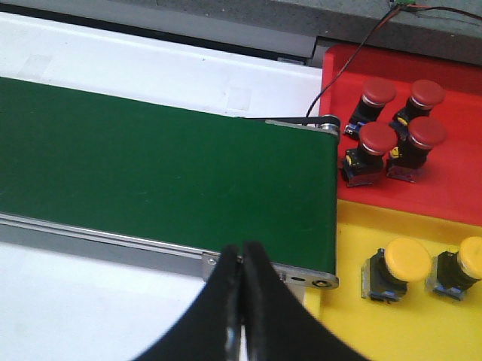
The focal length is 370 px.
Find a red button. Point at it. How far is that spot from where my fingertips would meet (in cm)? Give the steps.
Where the fingertips would meet: pixel (248, 273), depth ≈ 11.7 cm
Red button: pixel (427, 93), depth ≈ 41.1 cm
Forward = object depth - fingertip depth = 41.1 - 11.7 = 29.4 cm
Right of the fingertips ≈ 20.5 cm
Down from the fingertips ≈ -11.8 cm
Distance = sqrt(forward^2 + right^2 + down^2) = sqrt(29.4^2 + 20.5^2 + (-11.8)^2) = 37.7 cm
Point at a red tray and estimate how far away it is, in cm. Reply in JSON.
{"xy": [447, 193], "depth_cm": 42.9}
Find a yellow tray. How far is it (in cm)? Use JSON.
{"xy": [427, 326], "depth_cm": 34.5}
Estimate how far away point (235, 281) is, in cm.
8.9
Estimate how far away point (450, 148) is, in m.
0.47
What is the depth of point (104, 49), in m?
0.53
